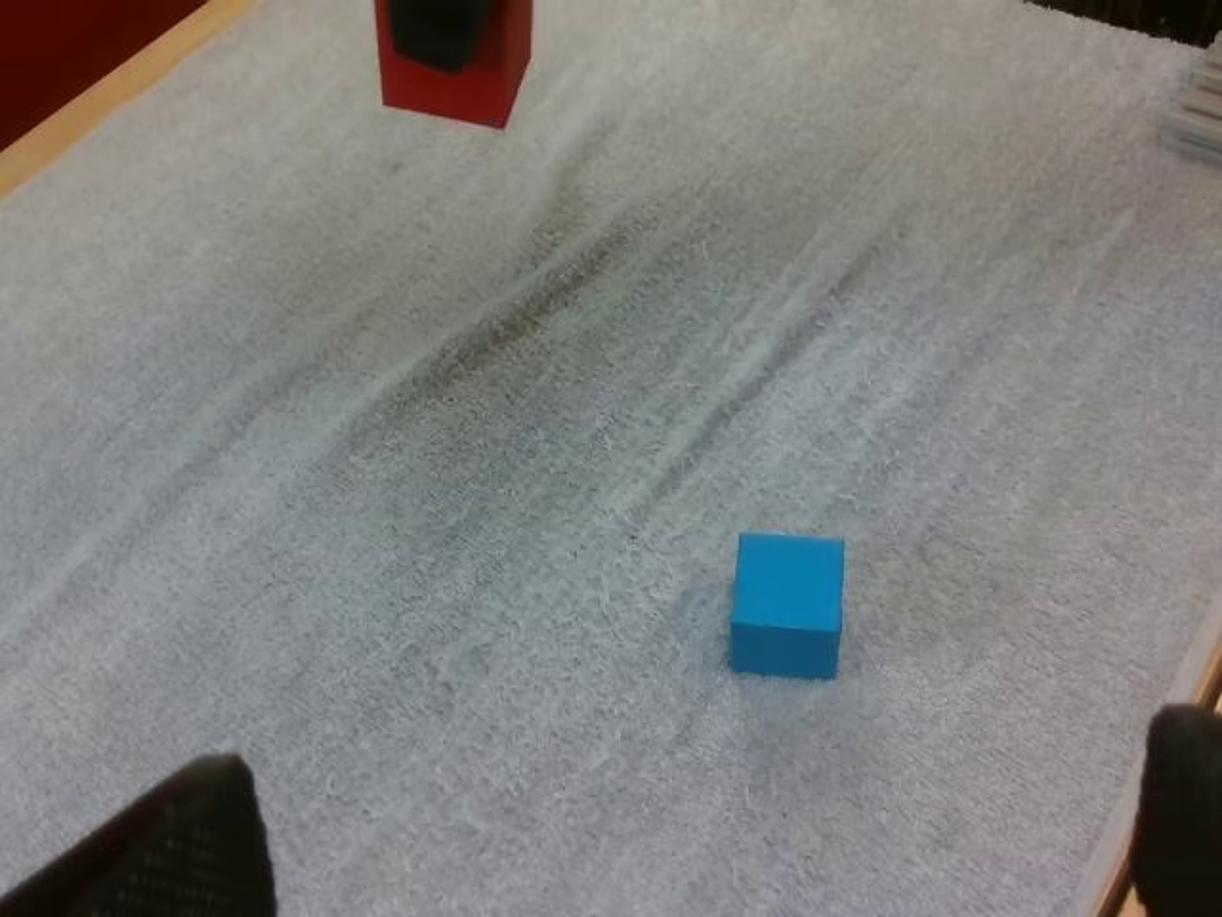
Prompt: Planning a pinch grasp: is the blue cube at x=791, y=574 narrower than the 2 cm finger gap? Yes or no?
Response: No.

